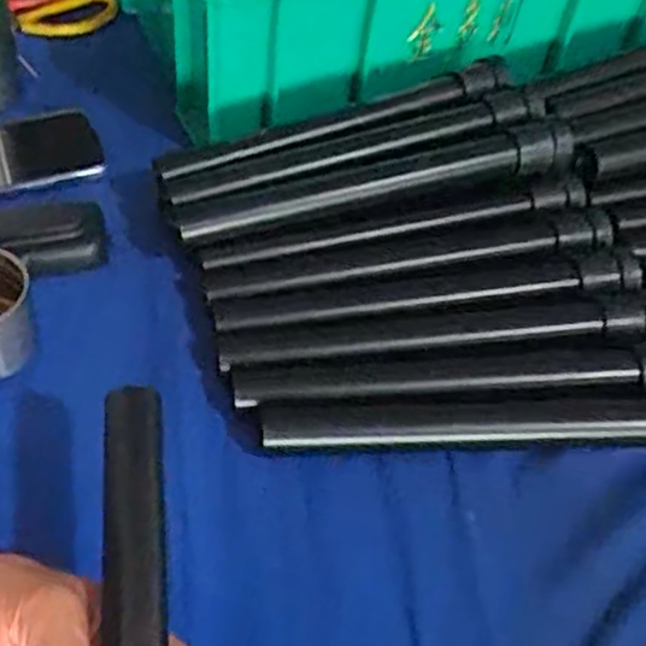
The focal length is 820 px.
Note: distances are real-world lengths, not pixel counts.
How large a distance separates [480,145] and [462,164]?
0.72 inches

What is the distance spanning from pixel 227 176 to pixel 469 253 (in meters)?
0.154

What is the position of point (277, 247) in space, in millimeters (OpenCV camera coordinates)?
(-31, -45, 504)

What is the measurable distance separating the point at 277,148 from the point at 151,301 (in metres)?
0.128

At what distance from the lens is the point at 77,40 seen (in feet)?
2.246

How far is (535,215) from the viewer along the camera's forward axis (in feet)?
1.794

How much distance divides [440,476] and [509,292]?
131mm

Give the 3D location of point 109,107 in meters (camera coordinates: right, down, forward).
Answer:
(-0.172, -0.170, 0.641)

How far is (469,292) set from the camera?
49.6cm

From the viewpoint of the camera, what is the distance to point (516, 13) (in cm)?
62.6

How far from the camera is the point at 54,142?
606mm

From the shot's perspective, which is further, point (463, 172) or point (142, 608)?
point (463, 172)

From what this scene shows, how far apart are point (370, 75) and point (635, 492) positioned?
1.103ft

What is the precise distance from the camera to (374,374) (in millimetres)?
448

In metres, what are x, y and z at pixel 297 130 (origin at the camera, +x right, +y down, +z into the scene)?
(-0.021, -0.123, 0.543)

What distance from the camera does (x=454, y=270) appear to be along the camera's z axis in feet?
1.656

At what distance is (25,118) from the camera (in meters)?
0.602

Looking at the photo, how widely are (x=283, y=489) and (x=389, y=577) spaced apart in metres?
0.066

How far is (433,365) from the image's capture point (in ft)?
1.498
